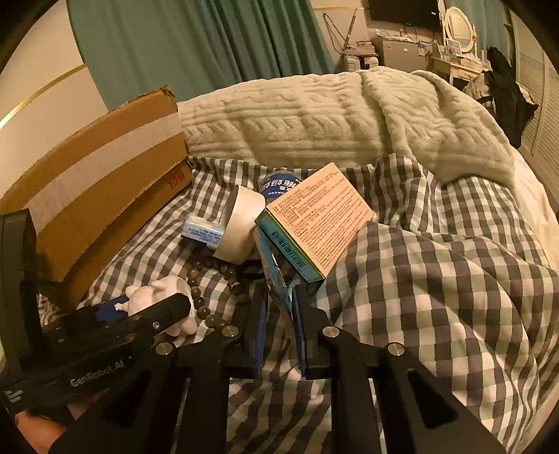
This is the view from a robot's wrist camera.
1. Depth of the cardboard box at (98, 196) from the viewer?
~6.0 inches.
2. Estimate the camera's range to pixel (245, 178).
~11.4 inches.
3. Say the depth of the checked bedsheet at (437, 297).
~3.9 inches.
